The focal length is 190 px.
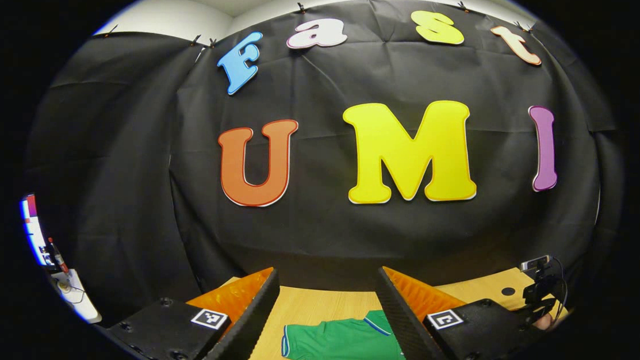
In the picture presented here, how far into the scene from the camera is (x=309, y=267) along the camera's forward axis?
468 millimetres

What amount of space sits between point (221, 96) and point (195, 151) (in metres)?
0.258

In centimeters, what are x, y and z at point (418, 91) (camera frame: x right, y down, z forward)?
(25.9, -27.7, 39.2)

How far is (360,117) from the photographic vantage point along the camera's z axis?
444 millimetres

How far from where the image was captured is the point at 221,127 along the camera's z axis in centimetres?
58.3

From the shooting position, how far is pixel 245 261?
525 mm

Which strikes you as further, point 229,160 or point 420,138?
point 229,160

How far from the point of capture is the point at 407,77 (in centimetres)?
40.3

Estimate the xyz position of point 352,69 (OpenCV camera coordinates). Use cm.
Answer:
(9.1, -38.1, 46.0)

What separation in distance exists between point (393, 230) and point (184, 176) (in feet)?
2.373

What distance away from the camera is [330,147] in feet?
1.550

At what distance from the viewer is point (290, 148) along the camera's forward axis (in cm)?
51.0

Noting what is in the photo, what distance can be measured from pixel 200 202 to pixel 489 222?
908 mm

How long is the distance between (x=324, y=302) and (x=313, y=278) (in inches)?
3.72

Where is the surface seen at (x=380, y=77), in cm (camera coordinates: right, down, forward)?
(16.7, -33.7, 43.0)

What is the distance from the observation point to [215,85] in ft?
1.906

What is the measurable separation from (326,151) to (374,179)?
0.149 m

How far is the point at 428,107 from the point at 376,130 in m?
0.160

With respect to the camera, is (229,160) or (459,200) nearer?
(459,200)

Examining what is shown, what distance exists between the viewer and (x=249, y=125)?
55.9 centimetres

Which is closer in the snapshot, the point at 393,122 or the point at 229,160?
the point at 393,122
